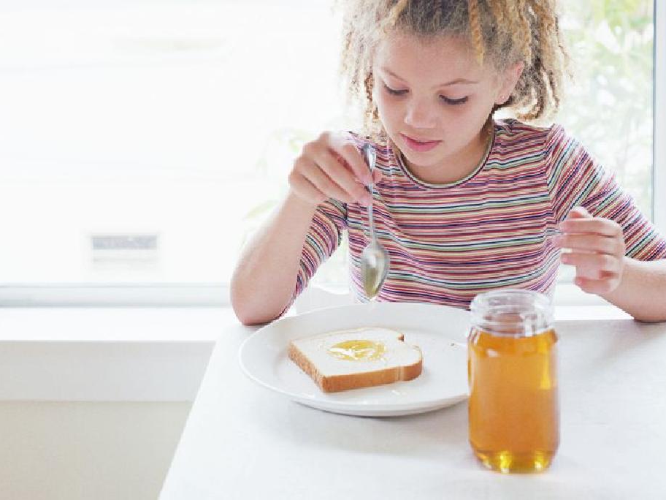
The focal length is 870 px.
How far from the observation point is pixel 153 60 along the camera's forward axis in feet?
5.97

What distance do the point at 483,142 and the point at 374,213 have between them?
0.65ft

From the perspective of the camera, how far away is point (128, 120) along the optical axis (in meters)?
1.84

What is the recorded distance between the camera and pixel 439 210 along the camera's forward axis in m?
1.32

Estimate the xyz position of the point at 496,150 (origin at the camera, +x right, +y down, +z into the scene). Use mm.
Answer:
(246, -150, 1317)

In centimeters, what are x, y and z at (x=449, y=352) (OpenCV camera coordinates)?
(13, 11, 98)

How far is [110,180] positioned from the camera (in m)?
1.87

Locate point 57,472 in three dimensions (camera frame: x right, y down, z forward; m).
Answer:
(-0.54, 0.43, 1.70)

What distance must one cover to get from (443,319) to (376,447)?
1.09 ft

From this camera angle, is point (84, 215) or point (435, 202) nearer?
point (435, 202)

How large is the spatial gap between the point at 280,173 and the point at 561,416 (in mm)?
1146

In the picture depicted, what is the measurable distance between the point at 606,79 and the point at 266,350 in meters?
1.16

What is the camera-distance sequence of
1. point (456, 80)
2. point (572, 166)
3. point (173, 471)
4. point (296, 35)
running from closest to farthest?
point (173, 471), point (456, 80), point (572, 166), point (296, 35)

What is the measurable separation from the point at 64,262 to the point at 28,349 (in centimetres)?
33

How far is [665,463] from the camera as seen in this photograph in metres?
0.72

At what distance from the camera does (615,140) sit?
1.85m

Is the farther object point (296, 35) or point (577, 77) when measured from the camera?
point (296, 35)

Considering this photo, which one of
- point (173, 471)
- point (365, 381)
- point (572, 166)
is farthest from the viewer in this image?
point (572, 166)

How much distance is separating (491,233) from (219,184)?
0.75 m

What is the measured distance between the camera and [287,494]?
2.22 feet

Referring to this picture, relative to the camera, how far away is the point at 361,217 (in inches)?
52.6

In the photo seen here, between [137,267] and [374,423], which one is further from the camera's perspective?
[137,267]

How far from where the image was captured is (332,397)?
0.85m
